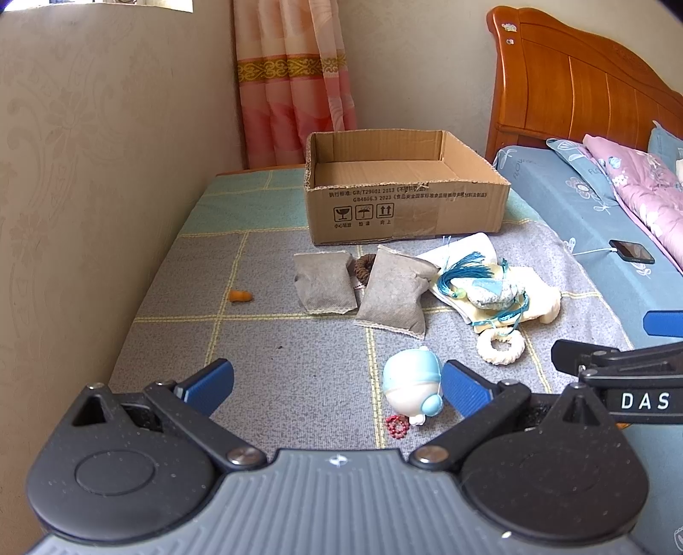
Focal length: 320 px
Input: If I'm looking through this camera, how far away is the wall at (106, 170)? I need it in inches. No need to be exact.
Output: 11 in
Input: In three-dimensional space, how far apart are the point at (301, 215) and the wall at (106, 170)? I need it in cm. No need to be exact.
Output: 27 cm
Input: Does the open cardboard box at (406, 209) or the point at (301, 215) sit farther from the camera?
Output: The point at (301, 215)
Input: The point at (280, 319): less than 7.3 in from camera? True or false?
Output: False
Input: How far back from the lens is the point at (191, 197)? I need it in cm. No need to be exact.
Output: 51 cm
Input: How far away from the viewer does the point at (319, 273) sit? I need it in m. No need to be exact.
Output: 0.32 m
